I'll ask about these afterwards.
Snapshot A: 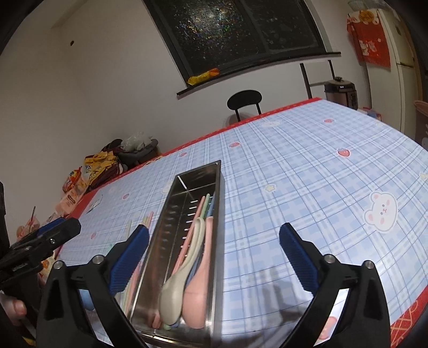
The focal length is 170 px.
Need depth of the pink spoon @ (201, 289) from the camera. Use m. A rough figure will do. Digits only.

0.14

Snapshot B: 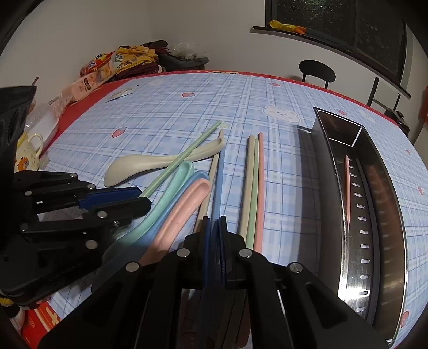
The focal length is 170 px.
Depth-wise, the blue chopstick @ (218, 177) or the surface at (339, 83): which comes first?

blue chopstick @ (218, 177)

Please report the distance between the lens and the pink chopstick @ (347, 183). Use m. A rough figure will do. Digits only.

0.15

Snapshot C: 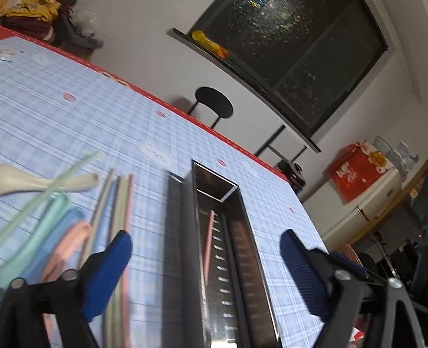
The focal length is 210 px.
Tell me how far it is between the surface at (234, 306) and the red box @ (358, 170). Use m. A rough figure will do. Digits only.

1.90

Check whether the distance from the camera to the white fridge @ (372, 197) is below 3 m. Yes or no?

Yes.

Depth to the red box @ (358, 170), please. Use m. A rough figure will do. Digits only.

1.58

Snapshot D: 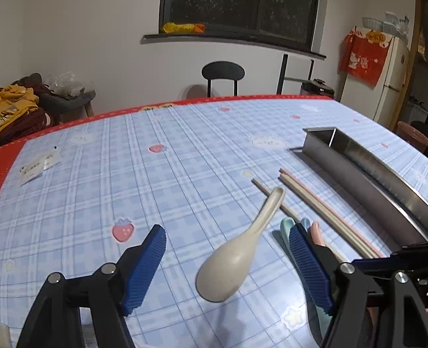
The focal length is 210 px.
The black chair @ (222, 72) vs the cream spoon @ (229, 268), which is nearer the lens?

cream spoon

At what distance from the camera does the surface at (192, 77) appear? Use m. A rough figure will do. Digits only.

1.19

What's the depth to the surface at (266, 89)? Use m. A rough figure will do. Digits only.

1.49

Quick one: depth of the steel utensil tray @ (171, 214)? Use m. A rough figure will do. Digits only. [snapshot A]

0.25

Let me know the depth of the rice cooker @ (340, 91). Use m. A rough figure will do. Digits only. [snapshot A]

0.77

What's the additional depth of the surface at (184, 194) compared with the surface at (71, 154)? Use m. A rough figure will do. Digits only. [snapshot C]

0.07

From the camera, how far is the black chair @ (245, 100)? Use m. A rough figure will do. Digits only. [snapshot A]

1.01

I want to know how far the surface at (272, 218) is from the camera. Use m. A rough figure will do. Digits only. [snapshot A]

0.20

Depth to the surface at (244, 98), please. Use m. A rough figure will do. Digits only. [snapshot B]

0.29

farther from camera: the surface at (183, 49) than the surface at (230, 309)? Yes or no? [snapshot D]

Yes.

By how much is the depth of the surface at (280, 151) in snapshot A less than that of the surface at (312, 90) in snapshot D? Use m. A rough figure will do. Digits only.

0.96

